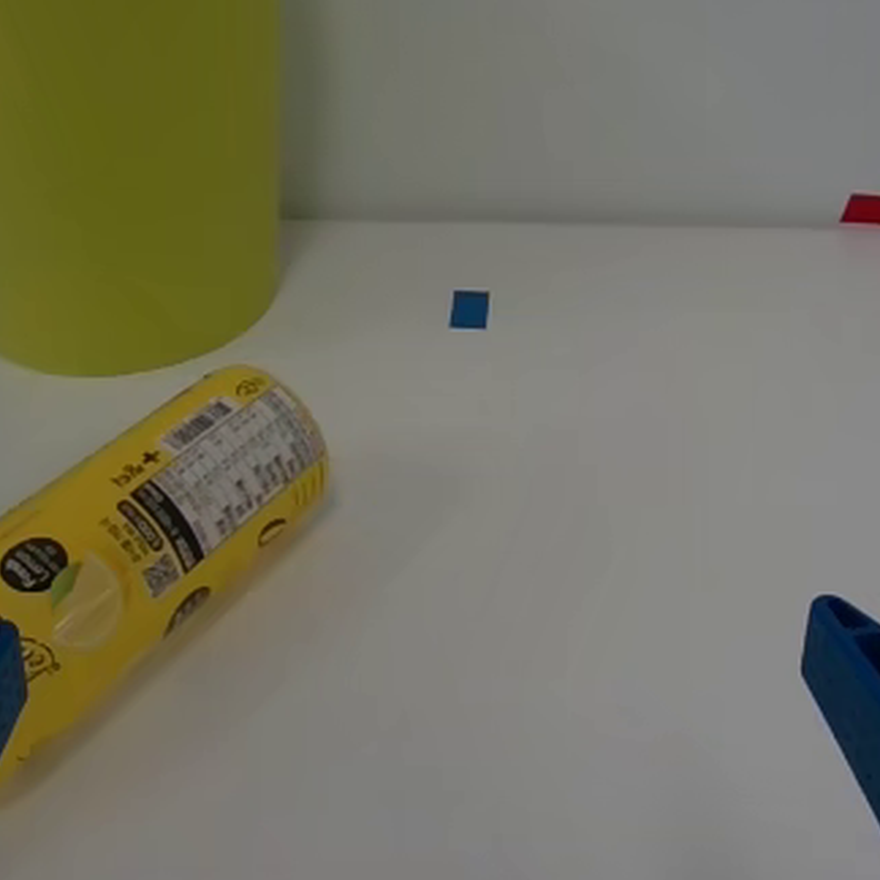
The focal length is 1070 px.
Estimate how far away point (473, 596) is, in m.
0.39
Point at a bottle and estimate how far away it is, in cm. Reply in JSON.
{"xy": [96, 569], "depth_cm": 32.2}
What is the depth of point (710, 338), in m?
0.54
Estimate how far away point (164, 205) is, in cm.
46.9
